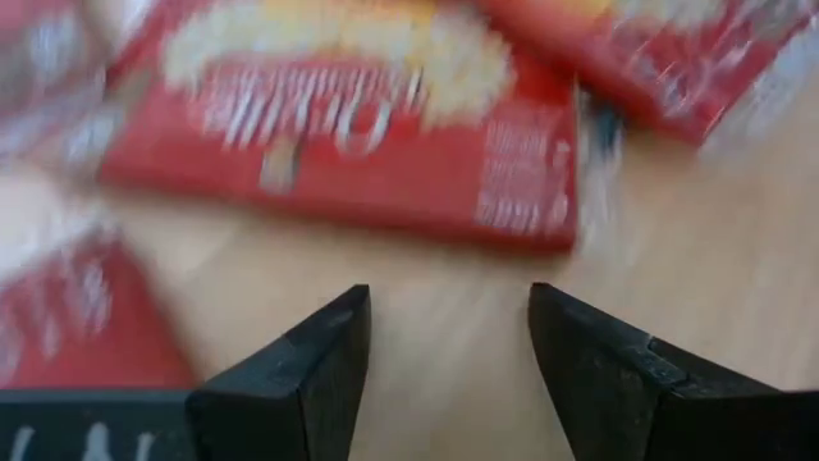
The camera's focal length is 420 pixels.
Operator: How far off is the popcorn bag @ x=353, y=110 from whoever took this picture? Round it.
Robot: ~12 centimeters
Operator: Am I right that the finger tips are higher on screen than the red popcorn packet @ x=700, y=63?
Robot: no
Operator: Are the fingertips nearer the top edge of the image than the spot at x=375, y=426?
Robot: yes
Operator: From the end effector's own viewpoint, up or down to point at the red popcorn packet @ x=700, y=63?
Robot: up
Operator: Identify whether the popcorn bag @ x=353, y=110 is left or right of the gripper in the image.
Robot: left
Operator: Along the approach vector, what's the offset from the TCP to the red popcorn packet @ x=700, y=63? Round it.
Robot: ~4 centimeters
